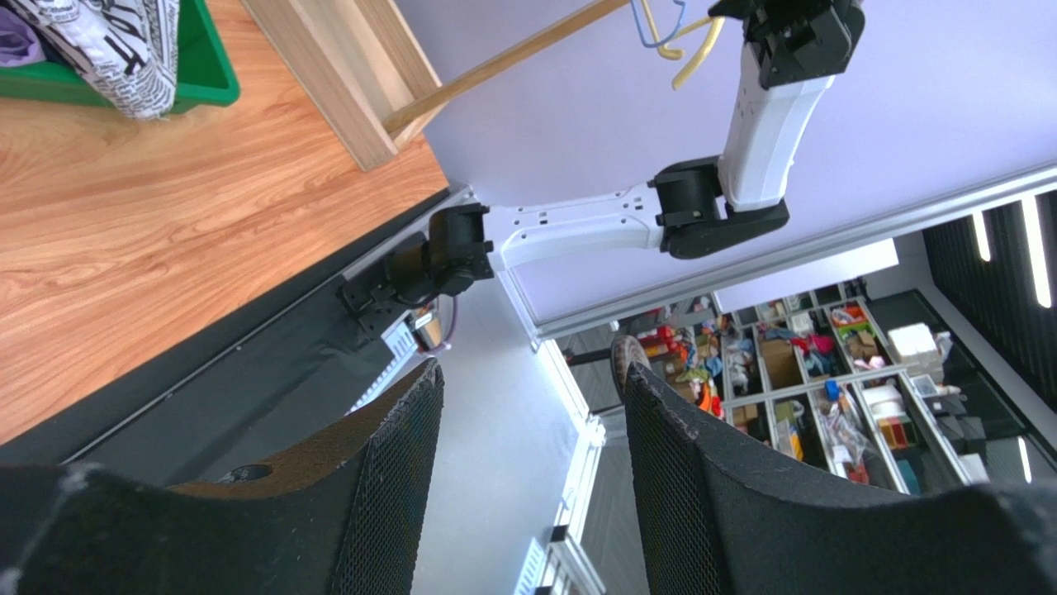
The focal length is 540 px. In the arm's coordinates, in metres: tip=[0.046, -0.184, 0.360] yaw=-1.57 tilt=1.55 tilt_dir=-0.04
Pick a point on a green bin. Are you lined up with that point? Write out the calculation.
Green bin: pixel (45, 81)
Going straight down, the gripper lands: left of the picture
Error right in the picture ≈ -0.111 m, after correcting for the viewing angle (in raw pixels, the point is right of the landing spot)
Error up in the picture ≈ 0.237 m
Picture right, in the arm's axes = (cos(yaw), sin(yaw)) = (cos(-1.57), sin(-1.57)) = (0.001, -1.000)
Picture up, in the arm's axes = (-sin(yaw), cos(yaw)) = (1.000, 0.001)
Move = error right × picture right + error up × picture up = -0.111 × (0.001, -1.000) + 0.237 × (1.000, 0.001) = (0.237, 0.111) m
New position = tip + move = (0.046, -0.184) + (0.237, 0.111) = (0.283, -0.073) m
Length of the move = √(0.237² + 0.111²) = 0.262 m
Lined up (within 0.02 m)? 0.262 ≥ 0.02, so no
